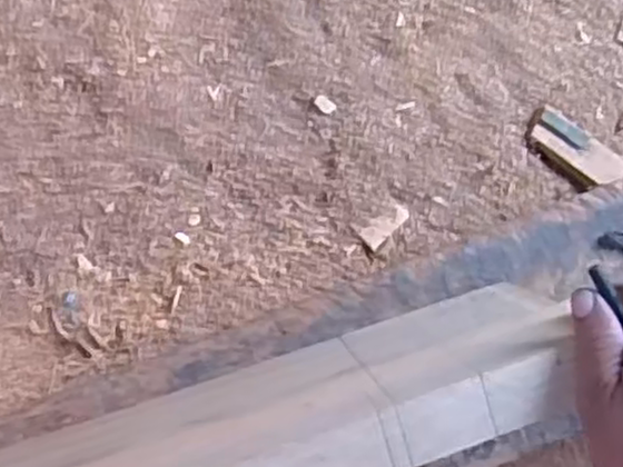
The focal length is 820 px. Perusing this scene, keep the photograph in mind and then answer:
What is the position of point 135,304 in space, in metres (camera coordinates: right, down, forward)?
(-0.158, 0.063, 0.754)

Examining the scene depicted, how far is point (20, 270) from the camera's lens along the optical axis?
0.759 meters

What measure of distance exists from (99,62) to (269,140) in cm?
17.0

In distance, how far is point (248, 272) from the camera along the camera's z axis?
0.770 m

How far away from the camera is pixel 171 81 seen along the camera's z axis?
2.530 feet

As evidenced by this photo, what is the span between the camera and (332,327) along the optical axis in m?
0.644

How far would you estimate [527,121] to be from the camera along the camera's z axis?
84.6cm

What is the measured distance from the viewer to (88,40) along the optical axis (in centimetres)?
76.0

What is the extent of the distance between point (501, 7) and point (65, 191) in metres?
0.482

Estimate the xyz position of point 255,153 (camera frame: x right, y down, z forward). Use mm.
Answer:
(-53, -77, 789)

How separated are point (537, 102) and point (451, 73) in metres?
0.099

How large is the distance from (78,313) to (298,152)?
0.818 ft

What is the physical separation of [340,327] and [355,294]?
0.095 ft

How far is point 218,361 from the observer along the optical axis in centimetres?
64.3

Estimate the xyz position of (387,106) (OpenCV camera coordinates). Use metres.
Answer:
(0.077, -0.127, 0.811)

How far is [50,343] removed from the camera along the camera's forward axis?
2.454 ft

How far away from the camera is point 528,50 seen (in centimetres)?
87.7

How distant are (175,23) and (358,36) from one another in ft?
0.575
